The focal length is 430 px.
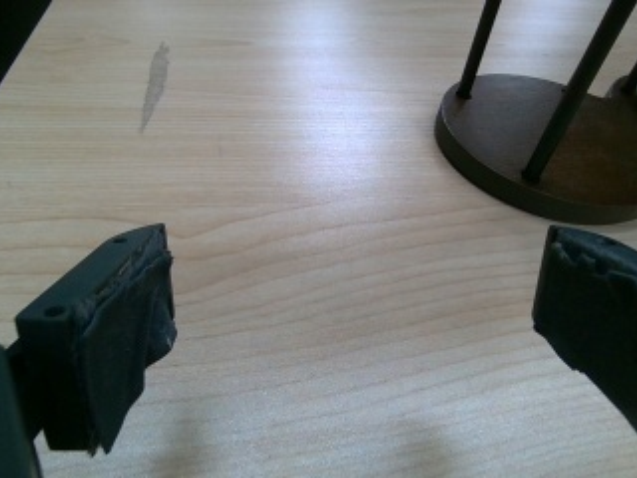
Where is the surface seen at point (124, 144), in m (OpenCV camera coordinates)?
(-0.086, -0.042, 0.189)

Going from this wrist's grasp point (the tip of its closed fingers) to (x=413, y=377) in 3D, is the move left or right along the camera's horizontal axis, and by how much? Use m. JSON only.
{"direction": "right", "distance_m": 0.020}

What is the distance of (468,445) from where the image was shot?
116mm

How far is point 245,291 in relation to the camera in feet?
0.469

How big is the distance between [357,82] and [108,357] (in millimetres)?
217

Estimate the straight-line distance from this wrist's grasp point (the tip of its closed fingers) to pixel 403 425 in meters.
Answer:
0.046

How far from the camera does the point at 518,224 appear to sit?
0.179 metres

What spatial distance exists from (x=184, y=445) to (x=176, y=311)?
4.1 centimetres

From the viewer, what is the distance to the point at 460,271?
0.158 m

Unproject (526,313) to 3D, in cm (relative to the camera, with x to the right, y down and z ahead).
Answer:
(7.1, 2.6, 14.8)

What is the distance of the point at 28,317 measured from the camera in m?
0.059

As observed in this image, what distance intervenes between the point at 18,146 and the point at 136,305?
0.152 metres

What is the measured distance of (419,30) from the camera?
0.308 m

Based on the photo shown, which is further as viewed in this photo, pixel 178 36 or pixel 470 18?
pixel 470 18

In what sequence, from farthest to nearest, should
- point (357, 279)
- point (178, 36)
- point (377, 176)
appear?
point (178, 36)
point (377, 176)
point (357, 279)

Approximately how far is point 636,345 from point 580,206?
0.396 feet

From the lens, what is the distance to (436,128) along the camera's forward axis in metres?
0.216

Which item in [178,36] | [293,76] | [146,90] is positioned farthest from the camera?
[178,36]

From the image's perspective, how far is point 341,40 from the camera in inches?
11.18

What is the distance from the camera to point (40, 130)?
19.0 centimetres

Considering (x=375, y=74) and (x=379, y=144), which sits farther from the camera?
(x=375, y=74)

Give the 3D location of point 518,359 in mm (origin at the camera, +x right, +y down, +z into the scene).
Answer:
(63, 38, 136)

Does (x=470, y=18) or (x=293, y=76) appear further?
(x=470, y=18)

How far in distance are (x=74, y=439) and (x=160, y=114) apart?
6.80 inches

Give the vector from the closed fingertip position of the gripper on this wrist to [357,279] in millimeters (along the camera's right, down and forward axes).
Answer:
(6, 7, 37)

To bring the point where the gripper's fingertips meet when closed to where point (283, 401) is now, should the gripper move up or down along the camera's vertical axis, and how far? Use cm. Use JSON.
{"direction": "down", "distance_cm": 3.7}

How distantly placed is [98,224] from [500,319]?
0.146m
